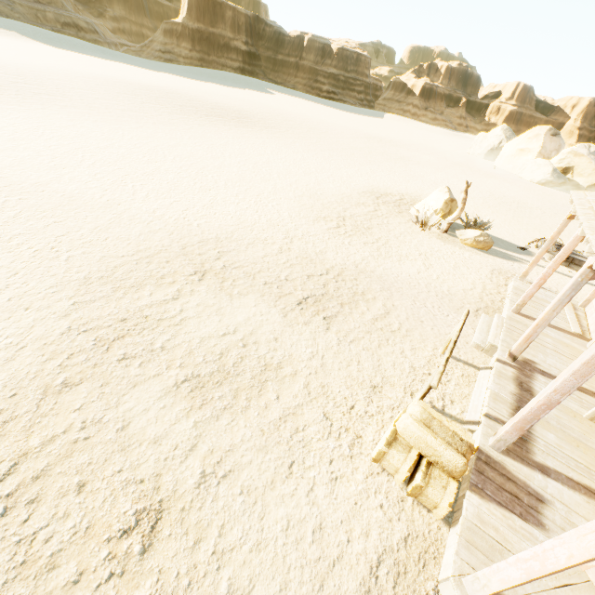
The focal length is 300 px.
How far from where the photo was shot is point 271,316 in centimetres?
680

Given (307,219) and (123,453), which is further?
(307,219)

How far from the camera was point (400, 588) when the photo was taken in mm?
3453

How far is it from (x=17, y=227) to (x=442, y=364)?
10377mm

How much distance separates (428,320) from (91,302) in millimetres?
7905

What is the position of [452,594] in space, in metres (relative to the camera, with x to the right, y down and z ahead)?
(1.73, 3.32, 3.33)

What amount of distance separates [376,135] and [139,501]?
47.5 meters

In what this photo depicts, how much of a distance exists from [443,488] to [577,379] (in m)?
2.19

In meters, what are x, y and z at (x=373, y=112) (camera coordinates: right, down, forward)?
(19.34, -47.10, 75.94)

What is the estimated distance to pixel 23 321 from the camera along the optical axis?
211 inches

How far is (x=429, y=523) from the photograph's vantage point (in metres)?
4.05

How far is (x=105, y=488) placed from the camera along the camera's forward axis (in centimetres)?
365

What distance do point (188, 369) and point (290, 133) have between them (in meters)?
28.3

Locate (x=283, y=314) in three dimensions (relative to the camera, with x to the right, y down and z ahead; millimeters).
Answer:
(-335, 400, 6926)

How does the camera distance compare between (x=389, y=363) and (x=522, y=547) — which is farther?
(x=389, y=363)

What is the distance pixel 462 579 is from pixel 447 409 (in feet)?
9.16

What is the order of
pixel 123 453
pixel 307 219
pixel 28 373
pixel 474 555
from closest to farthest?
1. pixel 474 555
2. pixel 123 453
3. pixel 28 373
4. pixel 307 219

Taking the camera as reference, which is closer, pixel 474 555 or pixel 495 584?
pixel 495 584

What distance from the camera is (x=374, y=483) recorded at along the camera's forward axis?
4.32 m

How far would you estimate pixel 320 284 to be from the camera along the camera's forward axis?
8.29m

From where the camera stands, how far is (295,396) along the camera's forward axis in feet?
17.2

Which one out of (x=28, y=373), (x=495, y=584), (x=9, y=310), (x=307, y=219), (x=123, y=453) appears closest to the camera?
(x=495, y=584)

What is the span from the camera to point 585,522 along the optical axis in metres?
4.06
